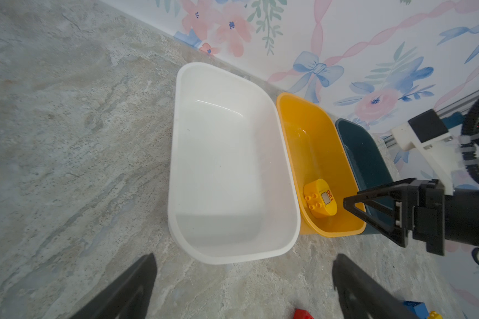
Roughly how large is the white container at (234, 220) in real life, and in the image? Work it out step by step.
True span ≈ 24.2 cm
Edge pixels: (234, 74), (234, 262)
Span in pixels = 262 - 74 = 188 px
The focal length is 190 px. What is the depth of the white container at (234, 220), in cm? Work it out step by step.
Depth = focal length * true span / span in pixels = 190 * 24.2 / 188 = 24.5 cm
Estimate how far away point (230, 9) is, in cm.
35.0
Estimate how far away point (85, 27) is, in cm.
26.9
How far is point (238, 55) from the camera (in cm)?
42.4
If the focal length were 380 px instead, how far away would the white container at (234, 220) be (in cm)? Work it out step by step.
Depth = focal length * true span / span in pixels = 380 * 24.2 / 188 = 48.9 cm
